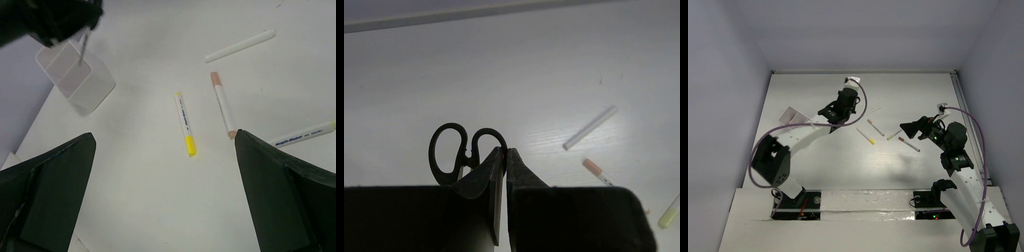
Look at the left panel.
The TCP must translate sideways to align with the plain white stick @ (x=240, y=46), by 11.7 cm to the right.
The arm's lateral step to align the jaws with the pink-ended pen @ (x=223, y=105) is 8.2 cm to the right.
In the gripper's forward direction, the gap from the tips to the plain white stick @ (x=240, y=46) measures 25.1 cm.
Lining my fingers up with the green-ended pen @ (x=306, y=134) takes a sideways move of 16.4 cm to the right.
